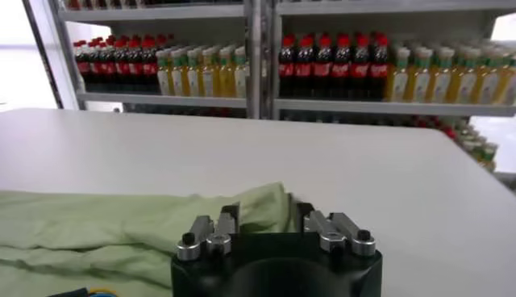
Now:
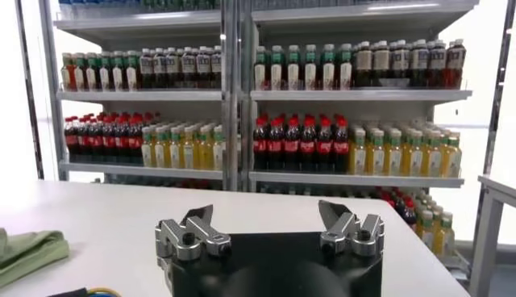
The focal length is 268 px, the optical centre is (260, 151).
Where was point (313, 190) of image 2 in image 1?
[341, 119]
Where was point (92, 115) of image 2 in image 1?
[101, 39]
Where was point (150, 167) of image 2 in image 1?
[168, 95]
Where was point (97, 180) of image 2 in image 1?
[117, 110]
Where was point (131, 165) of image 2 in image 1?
[148, 93]
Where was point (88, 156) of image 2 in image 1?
[103, 84]
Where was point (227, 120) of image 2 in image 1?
[249, 41]
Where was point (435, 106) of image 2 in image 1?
[498, 19]
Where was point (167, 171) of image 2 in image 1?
[186, 100]
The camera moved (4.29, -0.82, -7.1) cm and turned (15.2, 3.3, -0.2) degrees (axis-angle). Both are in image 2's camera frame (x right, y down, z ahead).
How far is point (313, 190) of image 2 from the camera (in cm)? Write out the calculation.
In image 1: (341, 119)
Lens distortion: small
With the camera's turn undone = (341, 119) rotated by (-15.2, -3.3, 0.2) degrees = (325, 191)
Shift in x = 325 - 313 = 12 px
Pixels from centre = 325 - 260 = 65 px
Depth = (focal length * move right - pixels from centre * move ahead) / shift = (268 * 4.29 - 65 * (-7.1)) / 12 = (1149.72 - (-461.5)) / 12 = 1611.22 / 12 = 134.3 cm
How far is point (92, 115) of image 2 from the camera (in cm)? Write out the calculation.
In image 1: (101, 39)
Lens distortion: small
With the camera's turn undone = (101, 39) rotated by (-15.2, -3.3, 0.2) degrees = (92, 113)
Shift in y = 113 - 115 = -2 px, too small to triangulate
Depth by eye: about 149.3 cm
